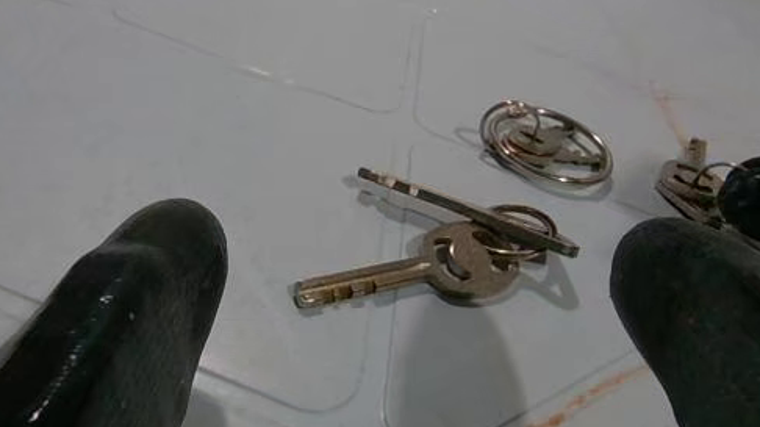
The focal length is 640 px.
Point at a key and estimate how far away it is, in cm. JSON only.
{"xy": [510, 229], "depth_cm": 16.6}
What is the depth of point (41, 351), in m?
0.062
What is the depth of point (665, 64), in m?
0.317
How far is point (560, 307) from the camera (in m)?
0.157
